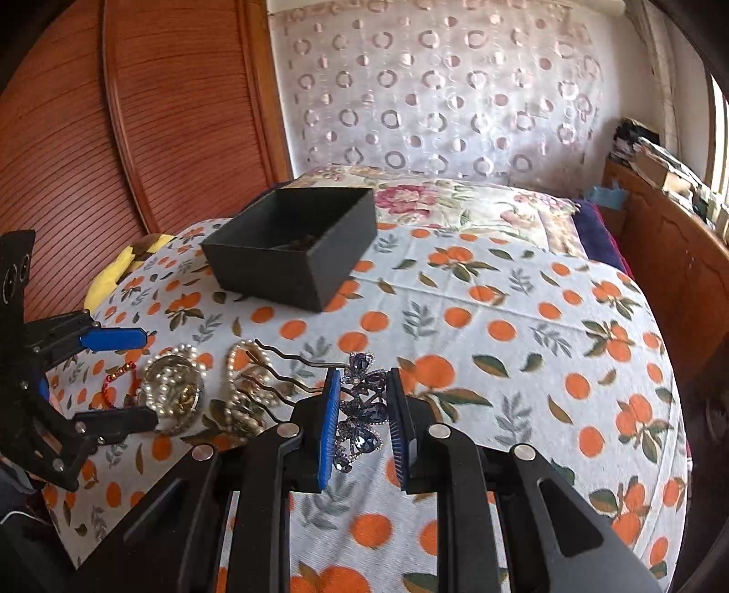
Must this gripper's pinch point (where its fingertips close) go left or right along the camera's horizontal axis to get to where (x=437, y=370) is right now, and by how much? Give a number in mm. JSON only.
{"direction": "right", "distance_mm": 46}

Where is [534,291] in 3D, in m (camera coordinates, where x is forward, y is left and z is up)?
(0.213, -0.150, 0.014)

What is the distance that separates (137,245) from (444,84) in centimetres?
193.5

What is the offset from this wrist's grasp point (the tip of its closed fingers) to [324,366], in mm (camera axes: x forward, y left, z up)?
(55, 27, -2)

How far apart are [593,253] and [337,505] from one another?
1036 mm

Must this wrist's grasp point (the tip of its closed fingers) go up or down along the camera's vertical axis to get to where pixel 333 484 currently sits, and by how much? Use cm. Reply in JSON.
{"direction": "down", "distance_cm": 5.6}

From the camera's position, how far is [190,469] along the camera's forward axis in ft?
0.187

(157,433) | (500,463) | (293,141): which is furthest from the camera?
(293,141)

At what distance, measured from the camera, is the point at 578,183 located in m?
1.415

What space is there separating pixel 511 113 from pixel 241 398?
2091mm

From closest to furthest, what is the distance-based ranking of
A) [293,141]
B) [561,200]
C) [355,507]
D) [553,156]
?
1. [355,507]
2. [561,200]
3. [553,156]
4. [293,141]

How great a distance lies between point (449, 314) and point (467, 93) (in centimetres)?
194.9

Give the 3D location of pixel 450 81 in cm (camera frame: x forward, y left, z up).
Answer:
(134.8, -58.3, 150.0)

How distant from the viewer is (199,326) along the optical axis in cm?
22.8

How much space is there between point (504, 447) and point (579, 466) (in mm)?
53

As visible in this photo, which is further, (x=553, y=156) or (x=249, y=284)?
(x=553, y=156)

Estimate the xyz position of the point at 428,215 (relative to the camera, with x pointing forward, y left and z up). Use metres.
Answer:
(0.936, -0.231, 0.325)

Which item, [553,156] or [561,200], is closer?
[561,200]

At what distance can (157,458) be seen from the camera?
0.437 feet

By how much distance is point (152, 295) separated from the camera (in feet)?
0.922

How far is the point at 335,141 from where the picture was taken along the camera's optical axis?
1.930 m

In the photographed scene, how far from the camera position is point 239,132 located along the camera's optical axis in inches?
39.14

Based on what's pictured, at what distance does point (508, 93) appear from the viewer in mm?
1250

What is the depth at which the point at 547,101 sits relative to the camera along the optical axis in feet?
3.784

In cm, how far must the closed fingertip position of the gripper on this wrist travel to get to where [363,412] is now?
1.5

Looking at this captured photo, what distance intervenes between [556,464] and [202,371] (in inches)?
9.70

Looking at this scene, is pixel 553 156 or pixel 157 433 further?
pixel 553 156
